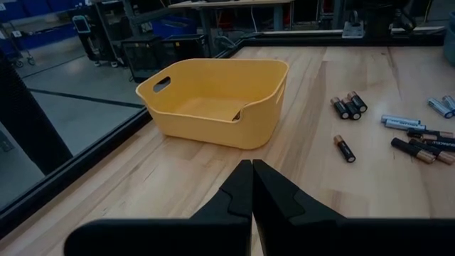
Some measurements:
**Can you tell me whether the yellow plastic bin located at 212,98 is more than 45 cm from the gripper's fingertips in a straight line?
A: No
B: Yes**
A

**Going from the yellow plastic bin located at 212,98 to the black Duracell battery located at 338,106, what are the camera-frame left/right, up/down and forward/back distances?
A: 19.7 cm to the left / 2.3 cm up / 8.3 cm back
B: 19.7 cm to the right / 2.3 cm up / 8.3 cm back
C: 19.7 cm to the right / 2.3 cm down / 8.3 cm back
D: 19.7 cm to the left / 2.3 cm down / 8.3 cm back**
C

**Tell me if the fingertips are on the left or right side of the pale silvery-blue battery located at 386,117 as seen in the image.
A: left
B: right**
A

